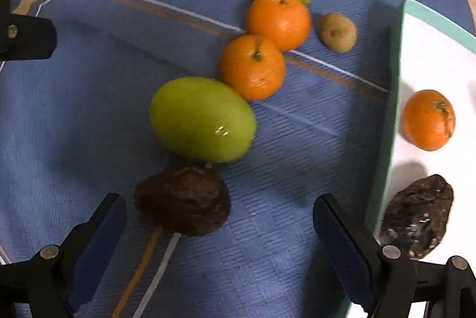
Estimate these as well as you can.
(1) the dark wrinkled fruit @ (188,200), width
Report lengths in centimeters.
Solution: I'd say 3.0 cm.
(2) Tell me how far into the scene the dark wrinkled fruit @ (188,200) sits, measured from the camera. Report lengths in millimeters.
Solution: I'd estimate 107 mm.
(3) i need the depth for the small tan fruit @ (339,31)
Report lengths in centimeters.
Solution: Close to 14.8 cm.
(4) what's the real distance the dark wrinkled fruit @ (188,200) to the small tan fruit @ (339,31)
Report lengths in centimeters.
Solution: Estimated: 13.1 cm.
